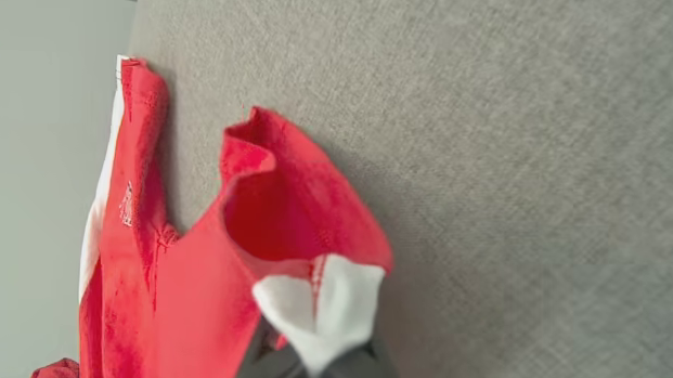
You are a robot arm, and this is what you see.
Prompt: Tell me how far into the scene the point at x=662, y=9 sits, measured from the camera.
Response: 9.3 cm.

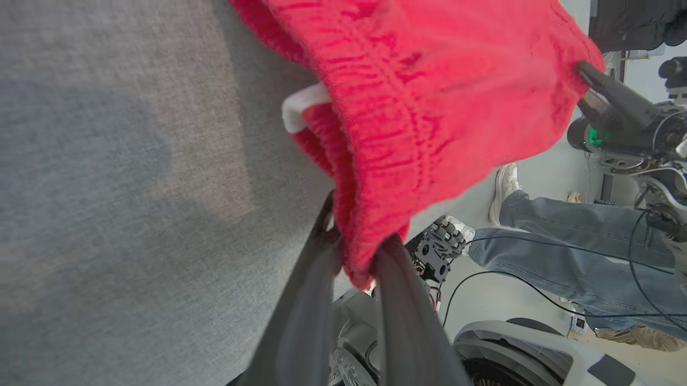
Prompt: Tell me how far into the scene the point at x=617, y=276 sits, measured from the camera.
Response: 60.4 cm.

